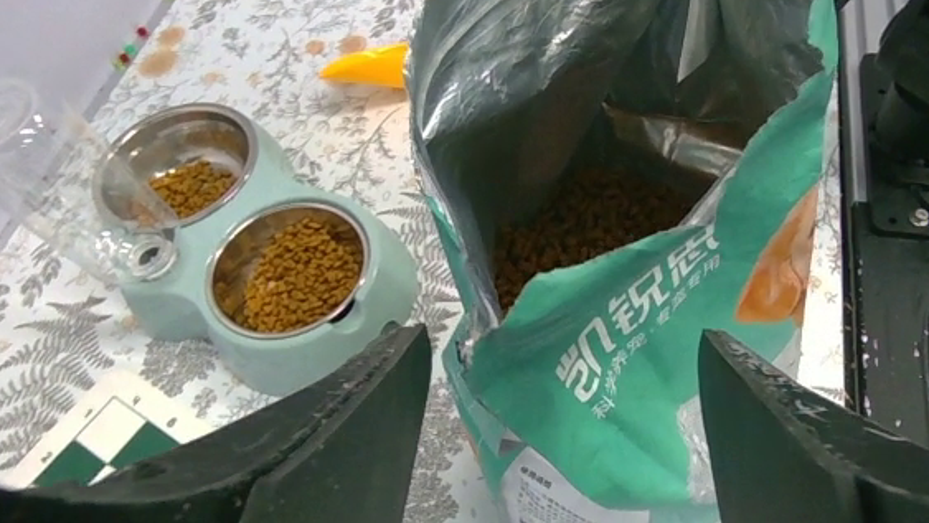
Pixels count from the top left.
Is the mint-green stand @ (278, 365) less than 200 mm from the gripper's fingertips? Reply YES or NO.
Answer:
NO
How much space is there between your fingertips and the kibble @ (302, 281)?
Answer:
around 440 mm
